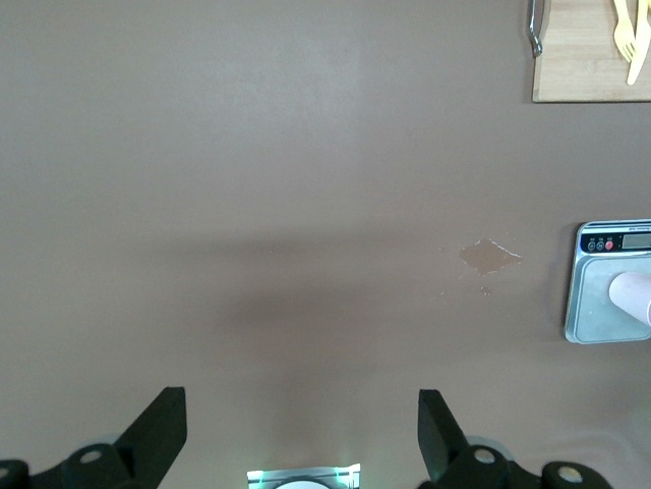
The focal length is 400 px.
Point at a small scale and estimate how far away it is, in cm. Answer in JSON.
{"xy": [613, 249], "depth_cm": 61.2}
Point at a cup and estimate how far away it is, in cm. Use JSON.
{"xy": [629, 290], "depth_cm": 57.5}
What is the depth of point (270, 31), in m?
0.512
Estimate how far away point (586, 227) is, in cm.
60.2
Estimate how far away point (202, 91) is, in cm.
52.2
